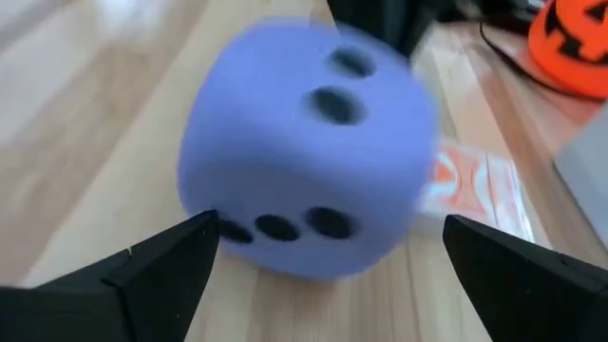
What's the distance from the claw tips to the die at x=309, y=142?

The distance from the fingertips to the die at x=309, y=142 is 0.035 m.

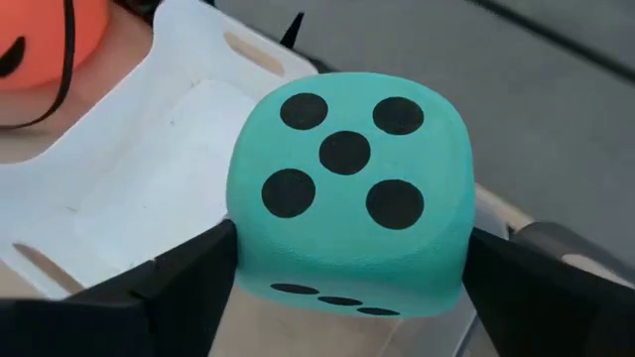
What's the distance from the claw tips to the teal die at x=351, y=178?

The distance from the fingertips to the teal die at x=351, y=178 is 0.025 m.

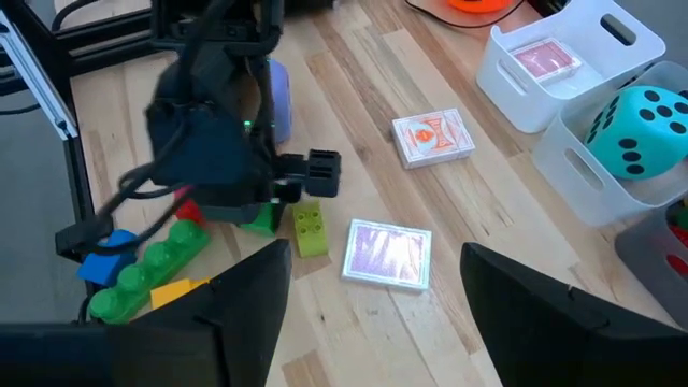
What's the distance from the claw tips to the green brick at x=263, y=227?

The distance from the fingertips to the green brick at x=263, y=227 is 0.288 m.

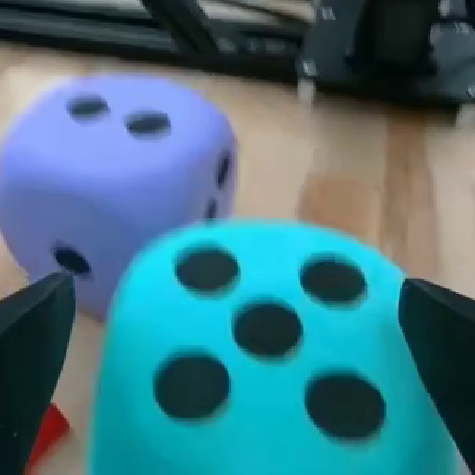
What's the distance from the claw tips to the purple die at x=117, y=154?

The distance from the fingertips to the purple die at x=117, y=154 is 0.081 m.

